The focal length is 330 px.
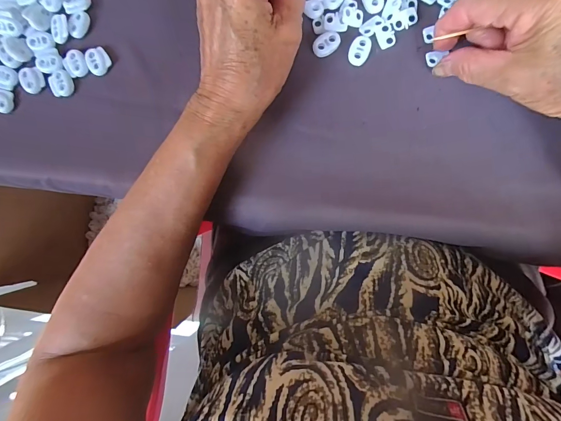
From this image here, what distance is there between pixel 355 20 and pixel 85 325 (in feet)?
0.994

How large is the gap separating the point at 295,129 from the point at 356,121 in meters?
0.049

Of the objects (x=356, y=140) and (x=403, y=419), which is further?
(x=356, y=140)

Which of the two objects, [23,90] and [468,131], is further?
[23,90]

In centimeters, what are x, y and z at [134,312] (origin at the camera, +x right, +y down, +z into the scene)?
(-10.6, 7.4, 24.4)

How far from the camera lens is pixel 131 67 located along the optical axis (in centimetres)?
28.2

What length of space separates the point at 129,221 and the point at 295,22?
0.601 feet

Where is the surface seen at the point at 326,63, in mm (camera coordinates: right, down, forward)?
(37, -116, 260)

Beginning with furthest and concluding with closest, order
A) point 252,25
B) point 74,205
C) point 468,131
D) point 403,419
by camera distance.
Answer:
1. point 74,205
2. point 468,131
3. point 252,25
4. point 403,419

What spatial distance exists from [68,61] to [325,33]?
0.216 meters

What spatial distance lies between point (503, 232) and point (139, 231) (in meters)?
0.273

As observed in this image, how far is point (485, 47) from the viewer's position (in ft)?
0.730

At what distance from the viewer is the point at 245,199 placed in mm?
278

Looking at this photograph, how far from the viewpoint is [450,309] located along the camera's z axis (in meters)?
0.234

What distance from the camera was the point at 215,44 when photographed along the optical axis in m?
0.217

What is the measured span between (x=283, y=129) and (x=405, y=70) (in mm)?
105

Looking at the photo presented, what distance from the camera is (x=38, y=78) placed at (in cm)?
28.9

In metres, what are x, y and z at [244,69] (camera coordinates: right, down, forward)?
(-0.023, -0.091, 0.214)

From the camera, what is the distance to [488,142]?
24.4 cm

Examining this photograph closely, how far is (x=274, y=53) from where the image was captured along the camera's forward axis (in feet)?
0.714

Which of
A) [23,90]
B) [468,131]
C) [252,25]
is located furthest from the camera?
[23,90]

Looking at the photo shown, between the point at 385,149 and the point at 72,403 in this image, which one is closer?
the point at 72,403

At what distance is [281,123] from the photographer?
267mm
